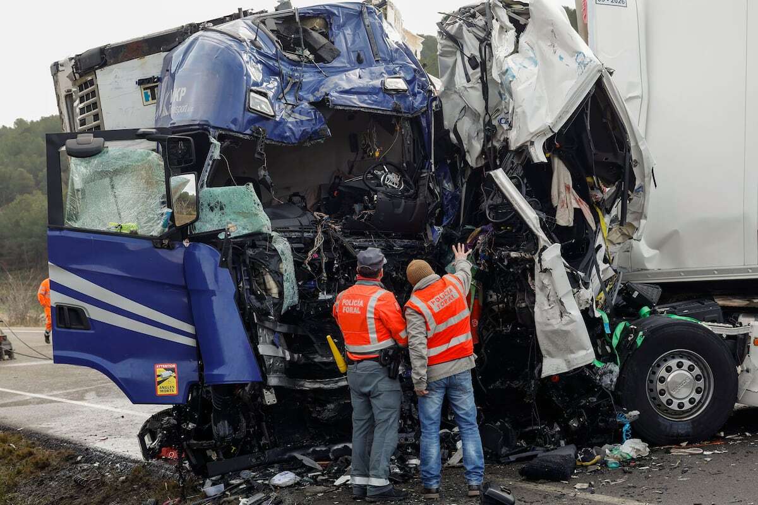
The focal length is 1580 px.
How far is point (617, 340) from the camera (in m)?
11.30
